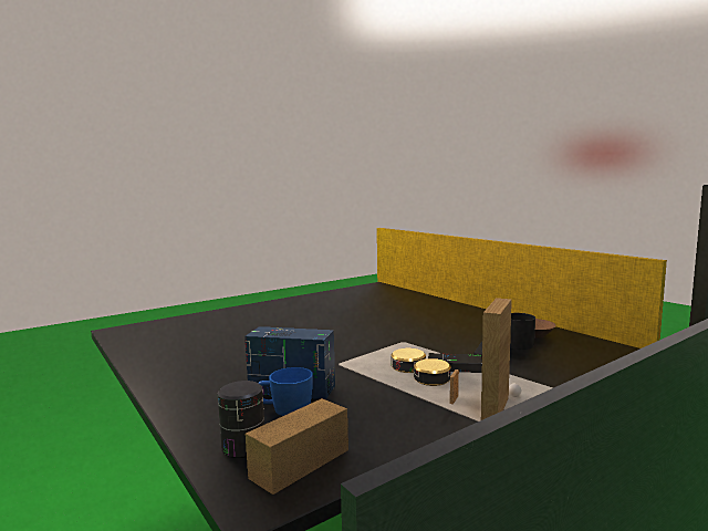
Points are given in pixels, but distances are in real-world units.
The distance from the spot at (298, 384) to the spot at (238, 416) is 16.5 cm.
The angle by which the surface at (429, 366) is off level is 2°.
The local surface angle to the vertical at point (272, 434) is 90°.
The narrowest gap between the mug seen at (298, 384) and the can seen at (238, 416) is 8.0 cm.
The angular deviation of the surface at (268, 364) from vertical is 0°.
